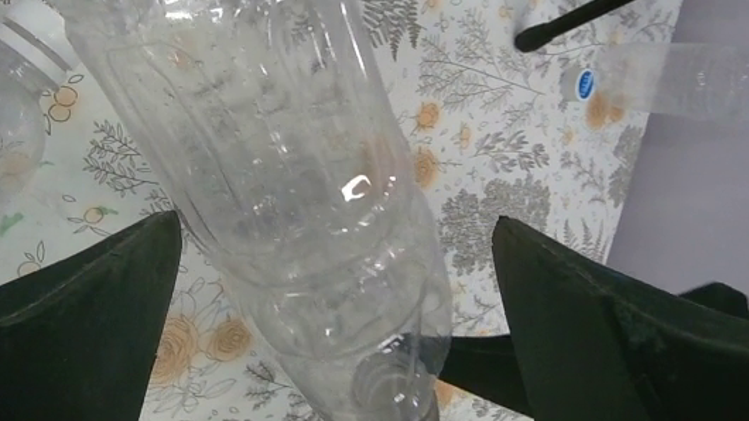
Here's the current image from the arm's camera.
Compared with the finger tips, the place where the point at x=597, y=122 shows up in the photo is higher.
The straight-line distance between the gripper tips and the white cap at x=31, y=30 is 13.6 cm.
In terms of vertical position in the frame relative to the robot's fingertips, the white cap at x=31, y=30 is further up.
